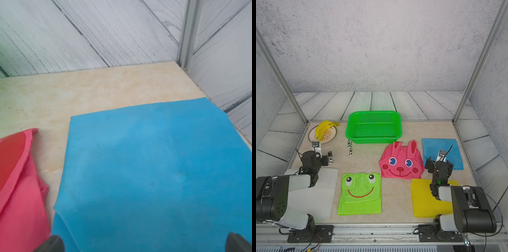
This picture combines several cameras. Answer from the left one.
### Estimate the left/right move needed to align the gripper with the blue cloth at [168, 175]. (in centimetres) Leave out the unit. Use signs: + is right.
2.4

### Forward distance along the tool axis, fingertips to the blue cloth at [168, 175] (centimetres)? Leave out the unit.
9.0

